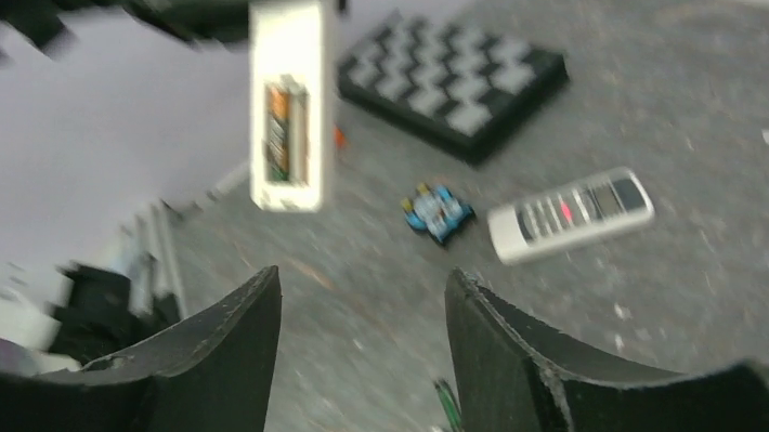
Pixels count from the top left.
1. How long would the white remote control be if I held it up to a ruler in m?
0.133 m
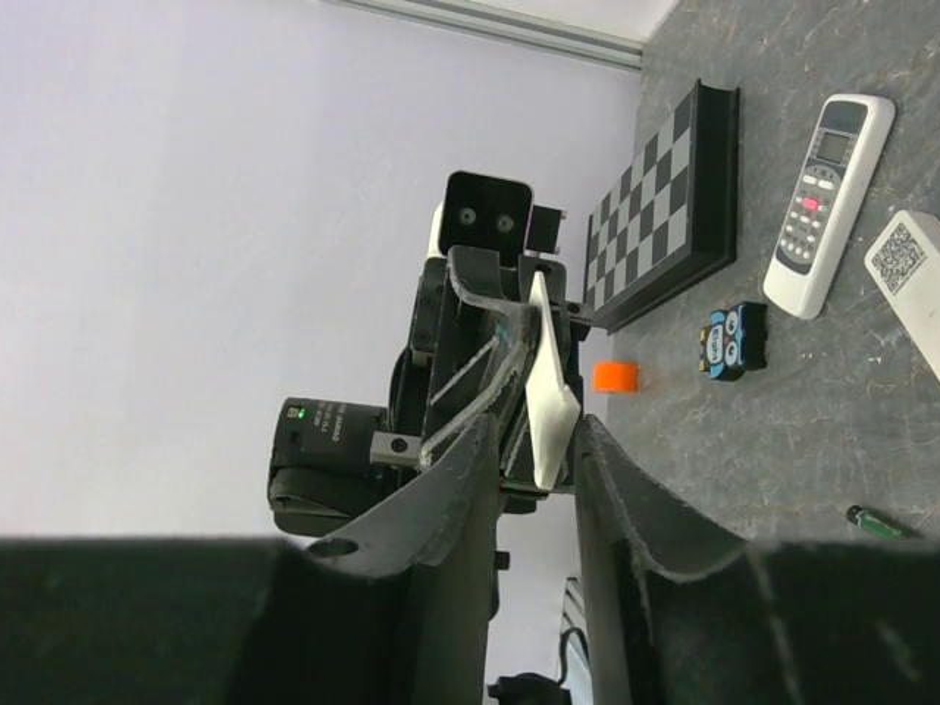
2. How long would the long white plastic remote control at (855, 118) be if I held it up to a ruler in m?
0.131 m
